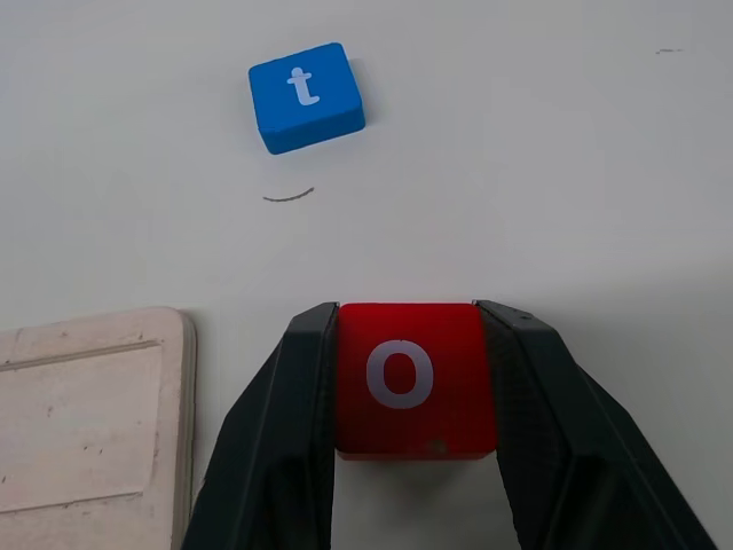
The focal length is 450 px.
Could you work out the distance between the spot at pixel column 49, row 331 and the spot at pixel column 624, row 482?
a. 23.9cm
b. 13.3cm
b.
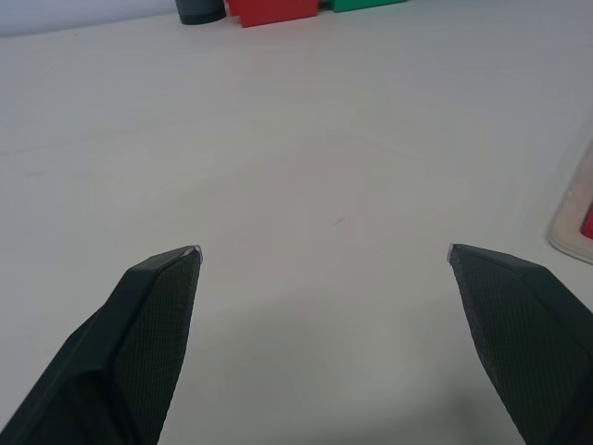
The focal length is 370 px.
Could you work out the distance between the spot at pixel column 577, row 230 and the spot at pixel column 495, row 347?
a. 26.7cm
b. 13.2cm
b.
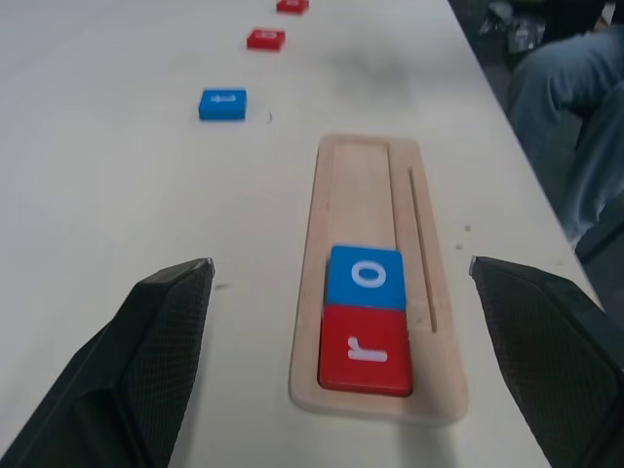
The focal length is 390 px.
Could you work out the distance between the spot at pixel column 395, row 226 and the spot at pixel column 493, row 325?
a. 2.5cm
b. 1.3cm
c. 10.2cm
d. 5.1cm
c.
